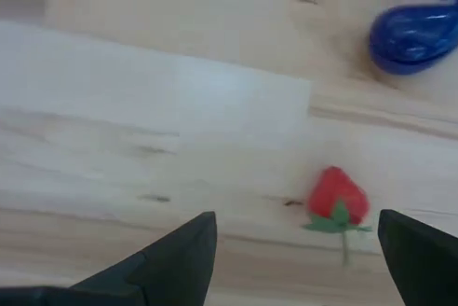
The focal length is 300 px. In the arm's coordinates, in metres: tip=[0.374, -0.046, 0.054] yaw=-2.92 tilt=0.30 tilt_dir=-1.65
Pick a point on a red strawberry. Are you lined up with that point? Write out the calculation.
Red strawberry: pixel (337, 198)
Going straight down, the gripper lands at: (278, 193)
Error right in the picture ~ 0.027 m
Error up in the picture ~ 0.001 m
Picture right, in the arm's axes = (cos(yaw), sin(yaw)) = (cos(-2.92), sin(-2.92)) = (-0.976, -0.220)
Picture up, in the arm's axes = (-sin(yaw), cos(yaw)) = (0.220, -0.976)
Move = error right * picture right + error up * picture up = 0.027 * (-0.976, -0.220) + 0.001 * (0.220, -0.976) = (-0.026, -0.007) m
Goal = tip + move = (0.374, -0.046) + (-0.026, -0.007) = (0.348, -0.053) m
Length of the move = sqrt((-0.026)**2 + (-0.007)**2) = 0.027 m
Lined up (within 0.02 m)? 0.027 >= 0.02, so no
